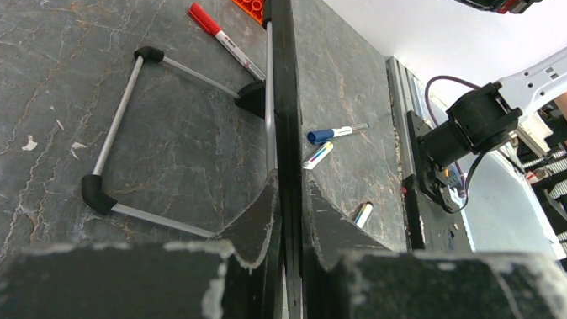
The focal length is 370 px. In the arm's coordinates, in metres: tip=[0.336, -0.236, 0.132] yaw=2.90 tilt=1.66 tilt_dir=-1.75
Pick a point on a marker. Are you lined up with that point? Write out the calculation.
Marker: at (209, 27)
Where the gripper would land if lowered vertically: (170, 280)
Error right in the image ≈ -0.028 m, ignoring height (the point only appears right of the landing spot because of the viewpoint)
Error up in the image ≈ 0.264 m
Image right, in the arm's axes = (cos(yaw), sin(yaw)) = (cos(2.90), sin(2.90)) = (-0.971, 0.239)
Image up, in the arm's axes = (-sin(yaw), cos(yaw)) = (-0.239, -0.971)
Move = error right × image right + error up × image up = -0.028 × (-0.971, 0.239) + 0.264 × (-0.239, -0.971) = (-0.036, -0.263) m
New position = tip + move = (0.336, -0.236) + (-0.036, -0.263) = (0.300, -0.499) m
Distance to move = √((-0.036)² + (-0.263)²) = 0.265 m
Lined up (within 0.02 m)? 0.265 ≥ 0.02, so no
